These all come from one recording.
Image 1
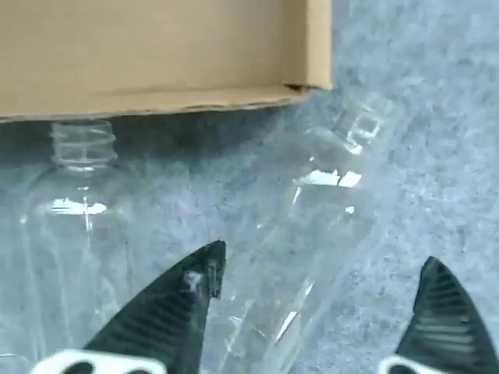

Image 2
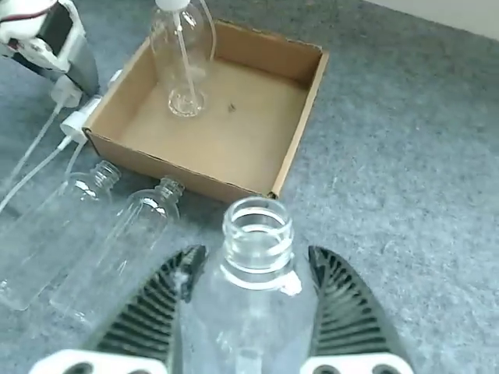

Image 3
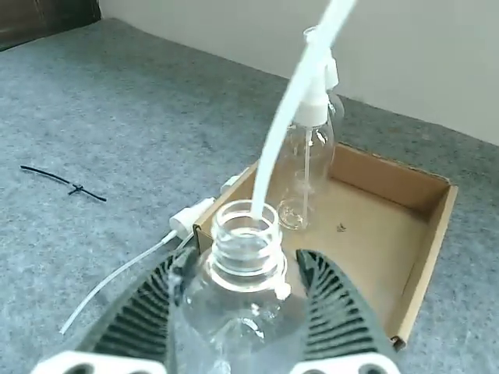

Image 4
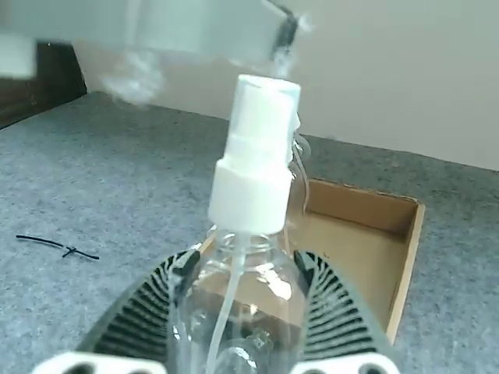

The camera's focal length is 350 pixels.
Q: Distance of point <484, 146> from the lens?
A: Approx. 404mm.
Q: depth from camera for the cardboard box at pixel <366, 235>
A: Approx. 337mm.
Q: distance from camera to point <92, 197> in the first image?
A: Approx. 146mm.
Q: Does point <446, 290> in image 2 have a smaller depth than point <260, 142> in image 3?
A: Yes.
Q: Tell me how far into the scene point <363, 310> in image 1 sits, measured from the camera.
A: Approx. 152mm.
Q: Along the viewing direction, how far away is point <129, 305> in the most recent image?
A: Approx. 88mm.
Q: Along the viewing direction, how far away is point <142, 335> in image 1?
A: Approx. 82mm.
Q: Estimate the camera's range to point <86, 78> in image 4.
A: Approx. 701mm.
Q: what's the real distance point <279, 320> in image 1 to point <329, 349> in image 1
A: Approx. 27mm.
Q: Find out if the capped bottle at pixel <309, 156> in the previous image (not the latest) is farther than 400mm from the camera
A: No.
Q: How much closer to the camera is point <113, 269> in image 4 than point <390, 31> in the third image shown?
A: 69mm.
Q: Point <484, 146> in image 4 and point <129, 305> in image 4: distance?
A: Approx. 436mm.
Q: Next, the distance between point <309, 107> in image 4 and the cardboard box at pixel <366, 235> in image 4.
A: Approx. 221mm.
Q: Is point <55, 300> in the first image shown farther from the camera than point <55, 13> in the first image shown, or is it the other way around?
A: Point <55, 300> in the first image shown.
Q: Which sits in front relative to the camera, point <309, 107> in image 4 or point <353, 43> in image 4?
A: Point <353, 43> in image 4.
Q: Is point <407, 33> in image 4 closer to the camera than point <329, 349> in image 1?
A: No.
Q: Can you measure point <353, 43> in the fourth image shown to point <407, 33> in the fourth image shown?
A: Approx. 59mm.
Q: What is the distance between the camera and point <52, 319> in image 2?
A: Approx. 234mm.
